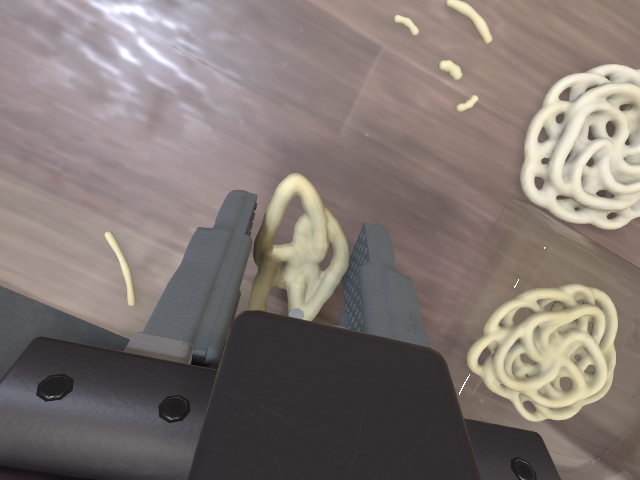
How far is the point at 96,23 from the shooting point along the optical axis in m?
0.203

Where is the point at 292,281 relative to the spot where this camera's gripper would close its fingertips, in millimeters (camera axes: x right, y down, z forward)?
(-4, 17, -4)

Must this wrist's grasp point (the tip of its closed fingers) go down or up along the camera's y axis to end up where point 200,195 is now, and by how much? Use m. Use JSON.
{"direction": "up", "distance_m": 0.023}

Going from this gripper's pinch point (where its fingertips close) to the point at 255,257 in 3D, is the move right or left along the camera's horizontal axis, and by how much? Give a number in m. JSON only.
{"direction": "left", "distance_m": 0.018}

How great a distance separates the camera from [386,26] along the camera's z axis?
0.714 feet

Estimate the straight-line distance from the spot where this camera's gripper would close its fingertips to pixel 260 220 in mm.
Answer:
71

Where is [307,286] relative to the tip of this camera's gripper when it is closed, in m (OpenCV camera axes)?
(0.002, 0.019, -0.002)

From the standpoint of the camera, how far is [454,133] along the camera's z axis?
22.8 cm

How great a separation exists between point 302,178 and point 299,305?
48 mm

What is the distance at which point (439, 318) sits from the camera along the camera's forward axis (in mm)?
241

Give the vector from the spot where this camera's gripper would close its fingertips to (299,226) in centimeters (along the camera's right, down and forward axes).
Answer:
(-0.1, -0.4, -0.4)

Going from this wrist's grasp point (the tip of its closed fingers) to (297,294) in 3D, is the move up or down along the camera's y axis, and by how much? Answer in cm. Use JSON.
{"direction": "down", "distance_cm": 2.2}

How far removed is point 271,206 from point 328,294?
0.131 ft

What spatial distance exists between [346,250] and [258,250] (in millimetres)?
34

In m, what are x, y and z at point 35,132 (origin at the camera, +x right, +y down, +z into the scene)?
(-0.145, -0.055, 0.207)

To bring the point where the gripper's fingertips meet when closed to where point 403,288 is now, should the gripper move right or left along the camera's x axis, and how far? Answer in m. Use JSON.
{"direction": "right", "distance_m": 0.032}

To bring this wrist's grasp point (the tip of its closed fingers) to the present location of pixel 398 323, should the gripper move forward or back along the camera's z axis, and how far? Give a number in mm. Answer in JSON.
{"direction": "back", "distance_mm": 49}

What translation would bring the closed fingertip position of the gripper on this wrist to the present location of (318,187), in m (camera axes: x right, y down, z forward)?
(0.006, -0.028, 0.066)

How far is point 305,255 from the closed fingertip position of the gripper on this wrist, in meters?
0.009

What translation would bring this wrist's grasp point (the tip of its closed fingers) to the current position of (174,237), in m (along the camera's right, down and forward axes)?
(-0.072, 0.000, 0.062)
